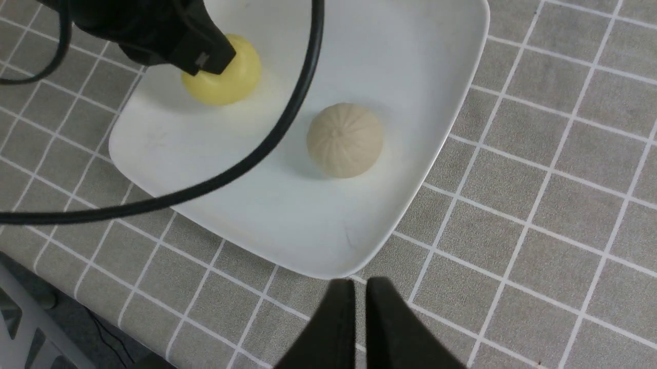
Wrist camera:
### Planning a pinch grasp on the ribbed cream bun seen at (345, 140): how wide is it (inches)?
2.1

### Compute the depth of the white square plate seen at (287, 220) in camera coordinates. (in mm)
340

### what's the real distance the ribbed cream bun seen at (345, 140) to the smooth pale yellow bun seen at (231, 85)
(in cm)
10.1

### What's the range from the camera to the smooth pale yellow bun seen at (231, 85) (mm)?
340

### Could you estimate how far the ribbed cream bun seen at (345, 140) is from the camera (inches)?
11.9

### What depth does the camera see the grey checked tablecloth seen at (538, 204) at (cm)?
30.5

